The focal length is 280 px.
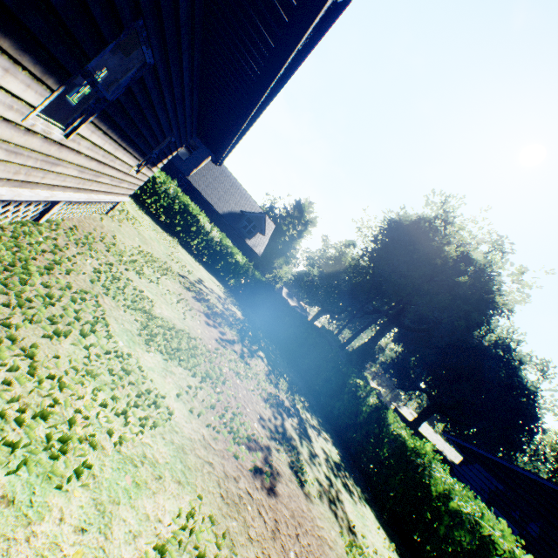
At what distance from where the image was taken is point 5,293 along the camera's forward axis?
135 inches

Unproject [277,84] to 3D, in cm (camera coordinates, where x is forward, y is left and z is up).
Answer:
(351, 2, 245)

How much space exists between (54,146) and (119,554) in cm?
446

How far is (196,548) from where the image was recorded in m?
2.92

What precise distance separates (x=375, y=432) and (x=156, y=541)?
9887 millimetres

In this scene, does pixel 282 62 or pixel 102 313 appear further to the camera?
pixel 102 313

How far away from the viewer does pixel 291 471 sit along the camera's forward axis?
587 cm

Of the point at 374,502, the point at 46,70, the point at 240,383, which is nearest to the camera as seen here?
the point at 46,70

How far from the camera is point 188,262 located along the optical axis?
48.6 feet

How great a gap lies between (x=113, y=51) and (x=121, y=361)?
10.1 meters

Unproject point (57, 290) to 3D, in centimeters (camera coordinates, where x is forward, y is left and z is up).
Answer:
(433, 343, -18)

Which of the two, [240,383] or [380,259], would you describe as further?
[380,259]

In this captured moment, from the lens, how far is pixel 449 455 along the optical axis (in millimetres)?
49750

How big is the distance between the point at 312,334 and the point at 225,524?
46.7 ft

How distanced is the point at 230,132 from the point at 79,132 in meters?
3.27

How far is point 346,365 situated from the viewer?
1534 centimetres

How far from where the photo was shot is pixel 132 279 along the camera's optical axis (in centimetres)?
687

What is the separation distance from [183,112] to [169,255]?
729cm

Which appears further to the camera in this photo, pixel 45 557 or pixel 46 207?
pixel 46 207

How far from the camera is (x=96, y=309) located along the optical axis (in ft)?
15.2

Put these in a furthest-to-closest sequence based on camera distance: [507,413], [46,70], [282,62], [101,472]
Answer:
[507,413] → [282,62] → [101,472] → [46,70]

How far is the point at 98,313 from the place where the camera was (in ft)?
15.7

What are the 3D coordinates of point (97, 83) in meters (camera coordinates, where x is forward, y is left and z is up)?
(3.15, 2.05, 2.21)
